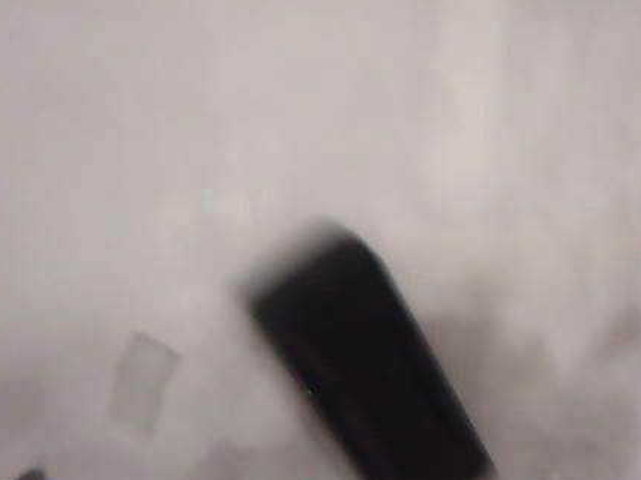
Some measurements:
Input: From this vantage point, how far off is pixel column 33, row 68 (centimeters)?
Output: about 21.3 centimeters
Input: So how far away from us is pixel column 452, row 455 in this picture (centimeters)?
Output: about 28.9 centimeters
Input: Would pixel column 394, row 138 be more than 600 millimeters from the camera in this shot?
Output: nope
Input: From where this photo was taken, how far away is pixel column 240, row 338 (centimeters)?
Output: about 26.6 centimeters
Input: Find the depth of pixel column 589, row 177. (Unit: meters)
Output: about 0.301 meters
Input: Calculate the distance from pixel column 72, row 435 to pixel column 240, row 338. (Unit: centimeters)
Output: about 6.8 centimeters
